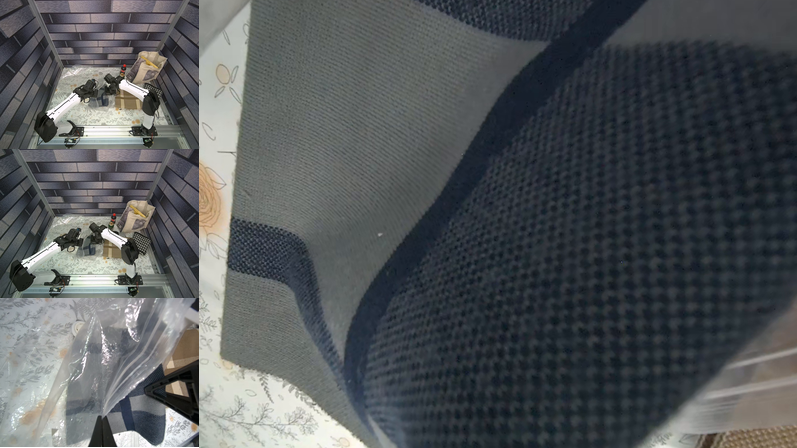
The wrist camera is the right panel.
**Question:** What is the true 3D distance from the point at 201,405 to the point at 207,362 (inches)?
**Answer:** About 2.1 inches apart.

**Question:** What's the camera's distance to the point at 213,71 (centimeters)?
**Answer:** Depth: 19.7 centimeters.

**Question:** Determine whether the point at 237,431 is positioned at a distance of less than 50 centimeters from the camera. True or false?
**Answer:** True

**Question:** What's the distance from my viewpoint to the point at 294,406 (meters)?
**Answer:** Roughly 0.261 meters from the viewpoint.

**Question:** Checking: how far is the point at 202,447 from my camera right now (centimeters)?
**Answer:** Roughly 30.5 centimeters.

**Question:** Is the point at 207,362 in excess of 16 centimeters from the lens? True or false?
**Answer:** True

